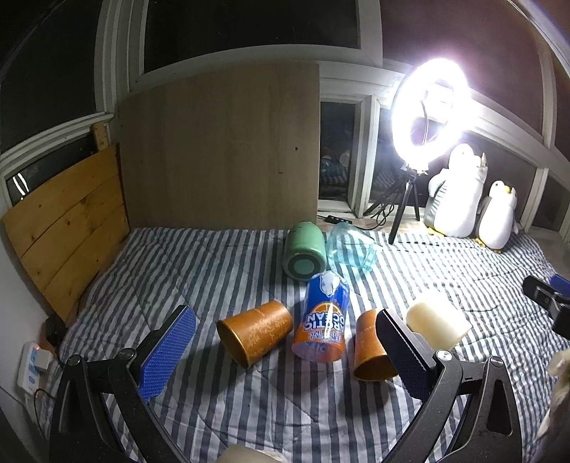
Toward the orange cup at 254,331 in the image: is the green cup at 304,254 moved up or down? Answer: down
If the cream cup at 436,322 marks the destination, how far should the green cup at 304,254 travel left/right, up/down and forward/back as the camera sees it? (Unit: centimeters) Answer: 18 cm to the right; 9 cm down; 13 cm back
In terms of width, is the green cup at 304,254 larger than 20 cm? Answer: no
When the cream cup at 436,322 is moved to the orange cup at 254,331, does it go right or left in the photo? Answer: left
